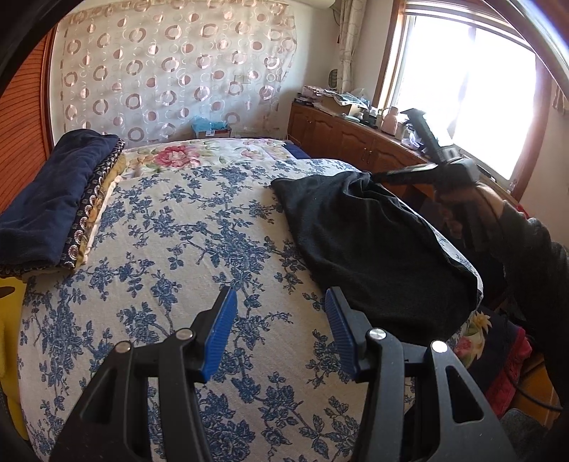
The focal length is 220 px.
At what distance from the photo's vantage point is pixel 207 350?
6.8 cm

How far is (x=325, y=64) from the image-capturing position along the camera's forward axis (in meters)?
1.83

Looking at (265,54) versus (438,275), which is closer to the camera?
(438,275)

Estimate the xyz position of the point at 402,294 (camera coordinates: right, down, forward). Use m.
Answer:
(0.133, 0.065, 0.212)

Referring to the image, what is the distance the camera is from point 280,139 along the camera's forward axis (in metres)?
2.22

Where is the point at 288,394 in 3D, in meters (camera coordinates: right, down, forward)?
(0.005, 0.119, 0.134)

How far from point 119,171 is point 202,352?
1.241 feet

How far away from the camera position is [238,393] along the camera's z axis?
5.04 inches

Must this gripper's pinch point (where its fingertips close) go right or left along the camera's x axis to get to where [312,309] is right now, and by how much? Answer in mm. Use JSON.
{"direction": "right", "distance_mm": 28}

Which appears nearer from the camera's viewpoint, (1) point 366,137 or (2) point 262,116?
(1) point 366,137

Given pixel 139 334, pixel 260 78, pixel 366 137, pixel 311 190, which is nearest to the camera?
pixel 139 334

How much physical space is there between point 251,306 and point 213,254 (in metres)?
0.07

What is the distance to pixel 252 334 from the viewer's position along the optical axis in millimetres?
170

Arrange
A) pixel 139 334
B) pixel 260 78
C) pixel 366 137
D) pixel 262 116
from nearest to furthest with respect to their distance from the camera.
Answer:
1. pixel 139 334
2. pixel 366 137
3. pixel 260 78
4. pixel 262 116

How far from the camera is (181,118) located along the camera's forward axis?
1.61 m

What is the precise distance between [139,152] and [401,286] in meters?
1.37

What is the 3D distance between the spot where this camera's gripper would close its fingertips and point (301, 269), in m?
0.11

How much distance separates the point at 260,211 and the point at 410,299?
225 millimetres

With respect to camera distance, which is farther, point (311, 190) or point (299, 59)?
point (299, 59)

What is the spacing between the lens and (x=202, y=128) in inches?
64.97

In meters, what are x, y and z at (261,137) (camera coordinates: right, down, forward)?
(-0.223, -1.018, 2.084)

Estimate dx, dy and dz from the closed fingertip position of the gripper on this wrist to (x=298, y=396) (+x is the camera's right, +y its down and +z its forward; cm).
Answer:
(1.2, 8.7, 0.3)

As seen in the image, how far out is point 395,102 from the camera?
151.5 cm

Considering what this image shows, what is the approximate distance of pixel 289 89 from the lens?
74.12 inches

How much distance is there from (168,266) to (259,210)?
0.491 feet

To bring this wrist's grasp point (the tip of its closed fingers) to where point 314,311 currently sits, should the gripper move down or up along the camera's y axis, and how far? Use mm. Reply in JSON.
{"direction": "down", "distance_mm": 37}

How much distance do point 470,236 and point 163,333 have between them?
0.38 m
